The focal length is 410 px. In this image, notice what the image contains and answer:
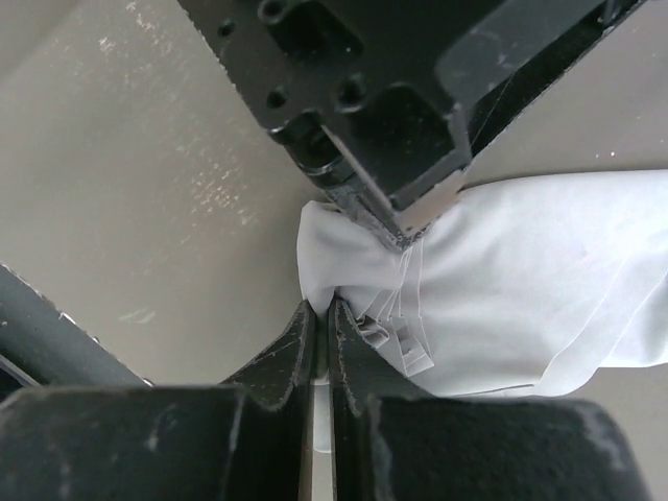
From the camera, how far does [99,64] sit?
129 millimetres

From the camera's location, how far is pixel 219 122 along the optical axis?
0.136m

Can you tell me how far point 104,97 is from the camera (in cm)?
13.1

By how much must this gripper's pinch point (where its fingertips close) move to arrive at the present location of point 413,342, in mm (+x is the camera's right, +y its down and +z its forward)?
(33, 12, 1)

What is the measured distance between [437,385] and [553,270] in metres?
0.063

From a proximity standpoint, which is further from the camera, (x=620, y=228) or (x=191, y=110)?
(x=620, y=228)

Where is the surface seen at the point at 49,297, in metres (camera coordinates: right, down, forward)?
(-0.099, 0.015, 0.140)

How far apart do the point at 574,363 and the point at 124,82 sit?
194mm

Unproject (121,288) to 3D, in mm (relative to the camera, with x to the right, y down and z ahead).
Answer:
(-74, 12, 143)

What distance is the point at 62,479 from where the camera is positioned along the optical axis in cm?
2.9

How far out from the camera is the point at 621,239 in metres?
0.158

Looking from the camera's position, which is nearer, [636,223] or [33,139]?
[33,139]

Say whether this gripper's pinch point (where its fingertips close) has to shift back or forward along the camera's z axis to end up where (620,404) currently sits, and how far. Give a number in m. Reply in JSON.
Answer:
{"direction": "forward", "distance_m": 0.028}

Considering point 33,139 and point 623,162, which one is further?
point 623,162

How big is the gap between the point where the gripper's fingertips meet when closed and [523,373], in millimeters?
82

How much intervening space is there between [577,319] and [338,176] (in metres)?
0.141

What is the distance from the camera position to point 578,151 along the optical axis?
0.153 m

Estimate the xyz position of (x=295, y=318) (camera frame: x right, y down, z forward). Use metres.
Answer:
(-0.011, 0.019, 0.123)

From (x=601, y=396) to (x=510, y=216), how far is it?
94mm

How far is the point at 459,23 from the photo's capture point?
0.040 metres

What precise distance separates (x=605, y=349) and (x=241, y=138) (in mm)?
163

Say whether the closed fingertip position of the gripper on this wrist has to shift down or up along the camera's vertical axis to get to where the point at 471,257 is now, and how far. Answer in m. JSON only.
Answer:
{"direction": "up", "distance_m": 0.019}

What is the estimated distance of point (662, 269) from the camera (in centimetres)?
16.3

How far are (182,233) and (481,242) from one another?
107 mm

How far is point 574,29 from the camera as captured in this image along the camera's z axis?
0.265ft
